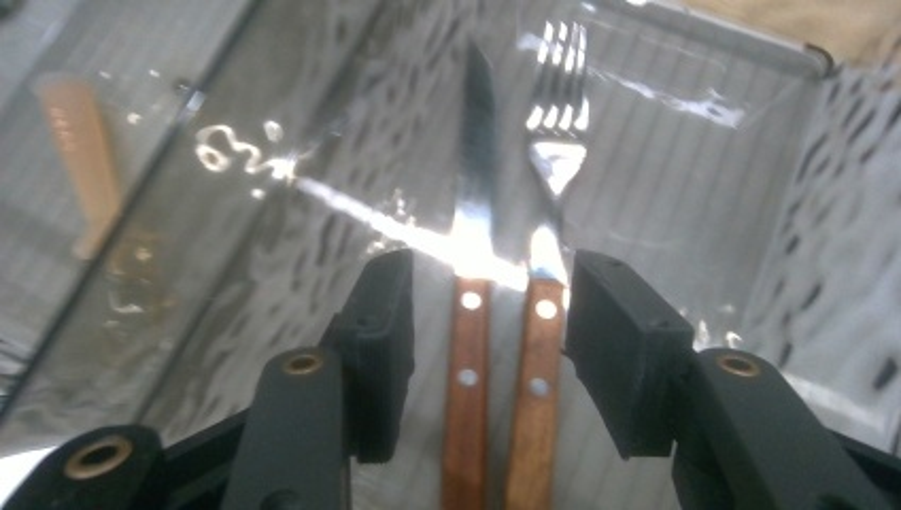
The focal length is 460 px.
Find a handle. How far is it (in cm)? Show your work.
Location: (530, 470)
Opposite edges: (517, 393), (557, 396)
Apparent span = √((557 − 517)² + (396 − 393)²) = 40 px
Physical span ≈ 1.4 cm
Distance from the camera = focal length × physical span / apparent span = 460 × 1.4 / 40 = 16.1 cm
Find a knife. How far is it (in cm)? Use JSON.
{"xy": [464, 460], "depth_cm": 15.8}
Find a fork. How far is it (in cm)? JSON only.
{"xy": [557, 115], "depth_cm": 19.6}
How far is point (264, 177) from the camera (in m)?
0.16
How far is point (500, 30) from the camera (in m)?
0.21
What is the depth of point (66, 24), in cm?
22.0
